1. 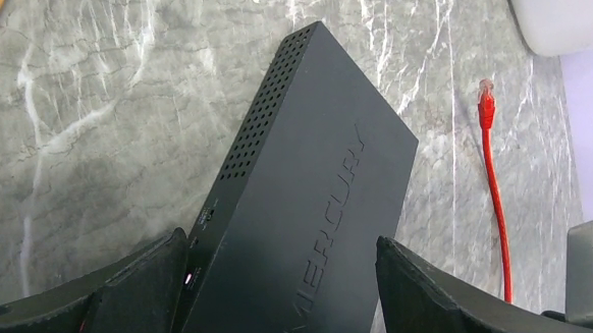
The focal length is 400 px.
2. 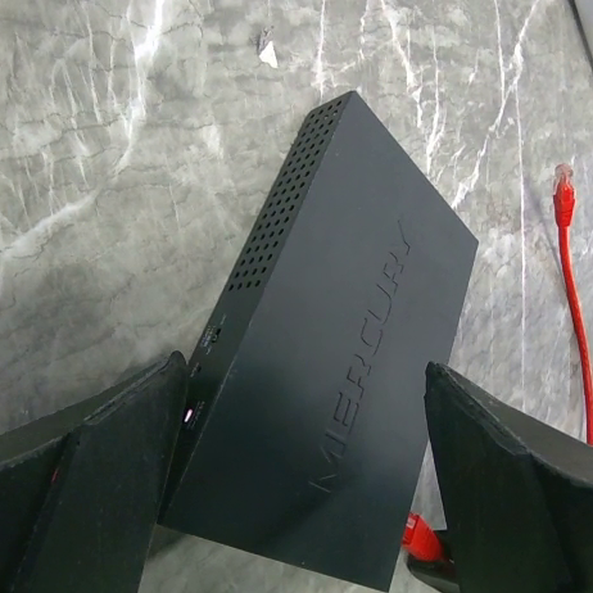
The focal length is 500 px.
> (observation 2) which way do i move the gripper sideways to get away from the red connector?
left
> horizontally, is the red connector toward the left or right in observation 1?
right
